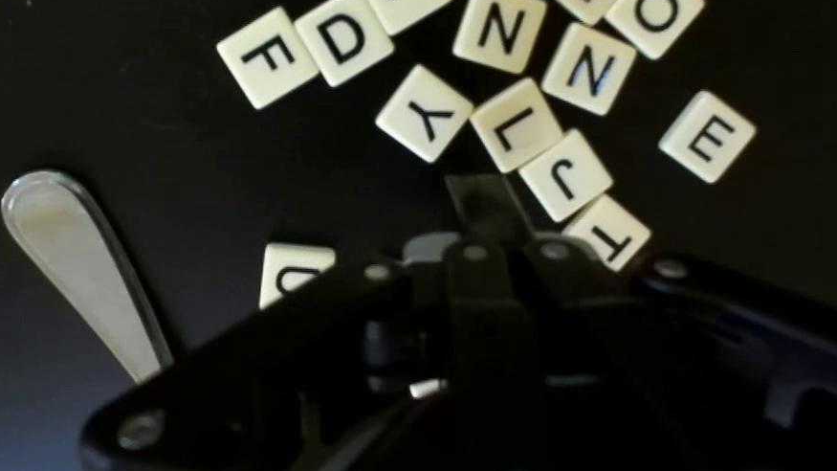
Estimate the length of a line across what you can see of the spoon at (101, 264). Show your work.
True size ≈ 2.1 cm
Edge pixels: (64, 296), (123, 246)
Size in pixels = sqrt((123 - 64)^2 + (296 - 246)^2) = 77 px
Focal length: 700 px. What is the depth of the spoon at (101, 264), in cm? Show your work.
Depth = focal length * true size / size in pixels = 700 * 2.1 / 77 = 19.1 cm
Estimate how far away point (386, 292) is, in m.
0.12
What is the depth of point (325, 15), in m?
0.17
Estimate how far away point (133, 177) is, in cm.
17.9
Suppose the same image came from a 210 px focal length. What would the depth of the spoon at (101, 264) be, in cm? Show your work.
Depth = focal length * true size / size in pixels = 210 * 2.1 / 77 = 5.7 cm
